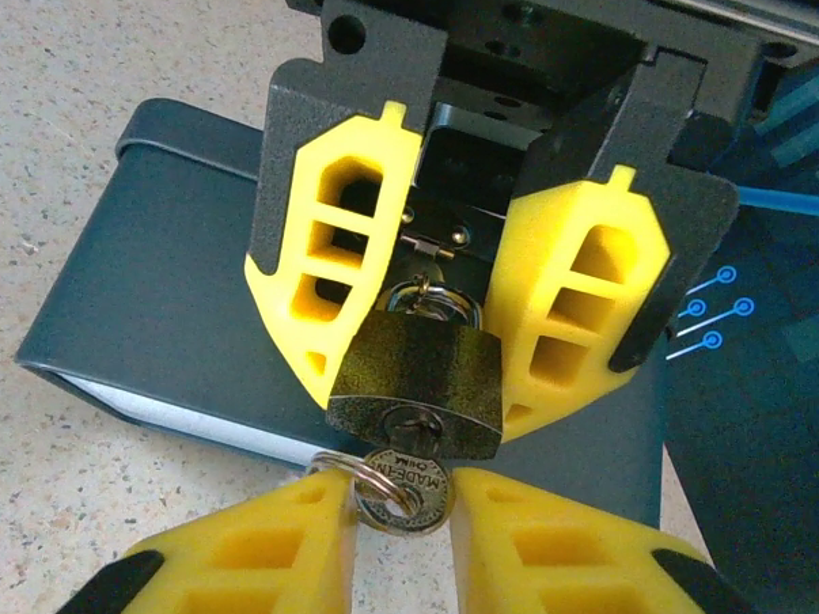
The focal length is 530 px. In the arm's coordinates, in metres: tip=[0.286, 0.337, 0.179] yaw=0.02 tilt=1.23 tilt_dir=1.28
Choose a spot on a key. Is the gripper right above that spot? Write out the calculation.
Key: pixel (416, 488)
Spot straight below the gripper: (402, 495)
Offset right in the image ≈ -0.001 m
Offset up in the image ≈ -0.001 m
Image right, in the arm's axes = (cos(yaw), sin(yaw)) = (cos(0.02), sin(0.02)) = (1.000, 0.020)
Image up, in the arm's axes = (-sin(yaw), cos(yaw)) = (-0.020, 1.000)
Move = offset right × image right + offset up × image up = -0.001 × (1.000, 0.020) + (-0.001) × (-0.020, 1.000) = (-0.001, -0.001) m
Target = tip + move = (0.286, 0.337) + (-0.001, -0.001) = (0.285, 0.336) m
Distance to move = √((-0.001)² + (-0.001)²) = 0.001 m
Lined up (within 0.02 m)? 0.001 < 0.02, so yes
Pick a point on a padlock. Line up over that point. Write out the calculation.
Padlock: pixel (413, 381)
Spot straight below the gripper: (402, 495)
Offset right in the image ≈ -0.006 m, ignoring height (the point only appears right of the landing spot because of the viewpoint)
Offset up in the image ≈ 0.015 m
Image right, in the arm's axes = (cos(yaw), sin(yaw)) = (cos(0.02), sin(0.02)) = (1.000, 0.020)
Image up, in the arm's axes = (-sin(yaw), cos(yaw)) = (-0.020, 1.000)
Move = offset right × image right + offset up × image up = -0.006 × (1.000, 0.020) + 0.015 × (-0.020, 1.000) = (-0.006, 0.015) m
Target = tip + move = (0.286, 0.337) + (-0.006, 0.015) = (0.280, 0.352) m
Distance to move = √((-0.006)² + 0.015²) = 0.016 m
Already lined up (within 0.02 m)? 0.016 < 0.02, so yes
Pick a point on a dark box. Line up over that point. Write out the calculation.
Dark box: pixel (163, 279)
Spot straight below the gripper: (402, 495)
Offset right in the image ≈ -0.041 m
Offset up in the image ≈ 0.051 m
Image right, in the arm's axes = (cos(yaw), sin(yaw)) = (cos(0.02), sin(0.02)) = (1.000, 0.020)
Image up, in the arm's axes = (-sin(yaw), cos(yaw)) = (-0.020, 1.000)
Move = offset right × image right + offset up × image up = -0.041 × (1.000, 0.020) + 0.051 × (-0.020, 1.000) = (-0.042, 0.050) m
Target = tip + move = (0.286, 0.337) + (-0.042, 0.050) = (0.244, 0.387) m
Distance to move = √((-0.042)² + 0.050²) = 0.065 m
Already lined up (within 0.02 m)? 0.065 ≥ 0.02, so no
